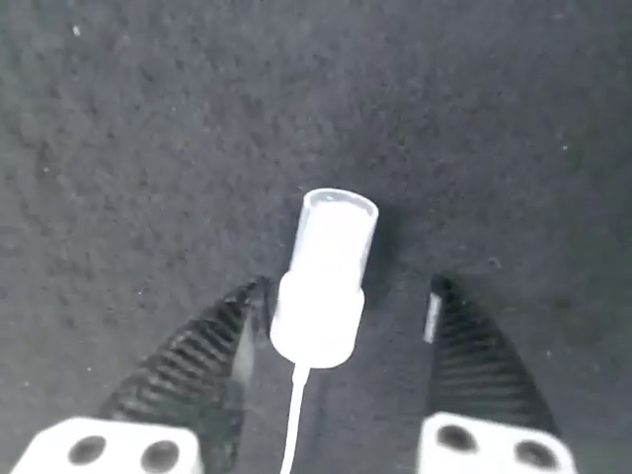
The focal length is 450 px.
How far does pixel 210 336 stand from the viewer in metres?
0.103

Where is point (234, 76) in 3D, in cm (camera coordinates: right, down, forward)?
(-1.7, -3.5, 10.2)

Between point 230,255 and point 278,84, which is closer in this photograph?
point 278,84

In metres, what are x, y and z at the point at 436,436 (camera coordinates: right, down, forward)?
(0.021, 0.035, 0.076)

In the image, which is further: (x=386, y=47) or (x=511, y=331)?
(x=511, y=331)

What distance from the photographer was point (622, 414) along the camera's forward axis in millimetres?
141

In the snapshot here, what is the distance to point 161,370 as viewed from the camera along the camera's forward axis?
0.305ft

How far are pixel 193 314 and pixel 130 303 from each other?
0.019 meters

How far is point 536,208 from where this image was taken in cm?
11.1

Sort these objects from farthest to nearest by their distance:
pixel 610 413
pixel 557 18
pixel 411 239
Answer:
pixel 610 413, pixel 411 239, pixel 557 18

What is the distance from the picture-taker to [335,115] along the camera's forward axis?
10.5 cm

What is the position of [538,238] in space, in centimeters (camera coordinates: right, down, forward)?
(5.8, 0.2, 11.4)

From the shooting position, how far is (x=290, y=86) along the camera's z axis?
102 mm

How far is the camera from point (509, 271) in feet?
0.394

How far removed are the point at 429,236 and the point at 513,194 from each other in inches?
0.89

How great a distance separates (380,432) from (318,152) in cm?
10.3

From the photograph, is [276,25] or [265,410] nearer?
[276,25]

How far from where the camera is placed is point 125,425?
78 millimetres

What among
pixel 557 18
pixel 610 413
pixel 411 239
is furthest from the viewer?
pixel 610 413

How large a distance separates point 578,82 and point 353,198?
54mm

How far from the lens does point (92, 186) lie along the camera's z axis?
12.0 cm

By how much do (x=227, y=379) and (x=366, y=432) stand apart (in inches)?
3.30

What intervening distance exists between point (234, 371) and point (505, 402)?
54mm
